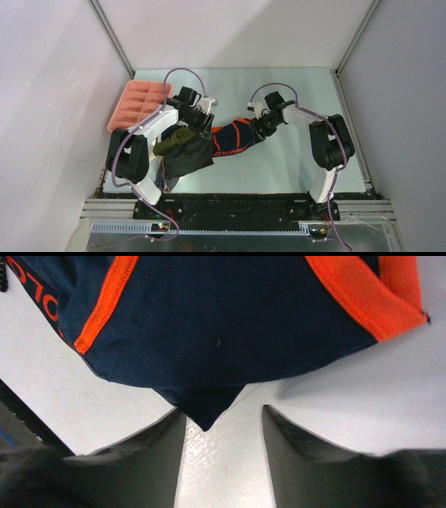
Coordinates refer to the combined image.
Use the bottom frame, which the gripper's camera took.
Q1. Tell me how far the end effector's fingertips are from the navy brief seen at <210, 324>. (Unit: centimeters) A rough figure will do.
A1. Roughly 6 centimeters

